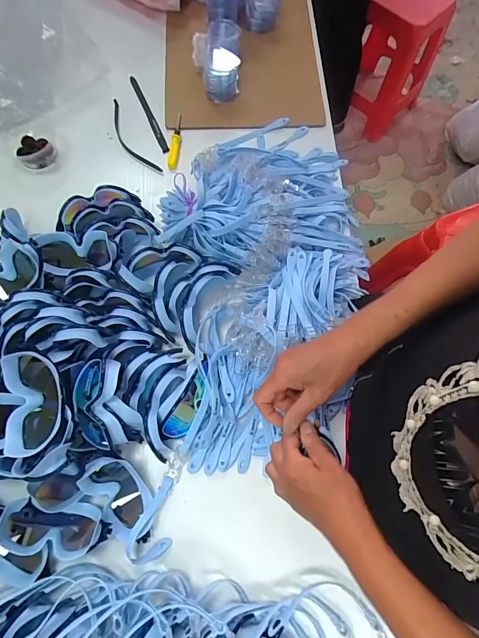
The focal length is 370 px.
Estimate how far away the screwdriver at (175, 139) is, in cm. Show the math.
Edges: (180, 114), (170, 171)
Actual size across the view: about 11.8 cm
Apparent size = sqrt((180 - 170)^2 + (171 - 114)^2) = 58 px
Depth = focal length * actual size / apparent size = 370 * 11.8 / 58 = 75.3 cm
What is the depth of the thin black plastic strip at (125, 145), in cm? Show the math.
Edges: (113, 99), (162, 174)
Actual size across the view: about 18.2 cm
Apparent size = sqrt((162 - 113)^2 + (174 - 99)^2) = 90 px
Depth = focal length * actual size / apparent size = 370 * 18.2 / 90 = 74.8 cm
